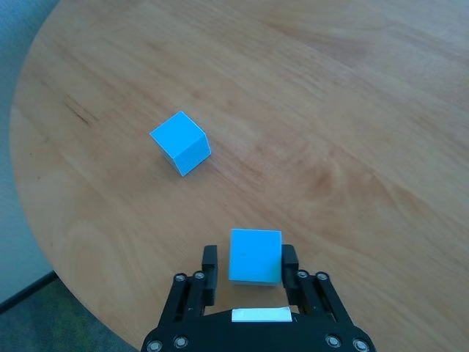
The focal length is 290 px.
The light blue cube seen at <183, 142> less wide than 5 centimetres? Yes
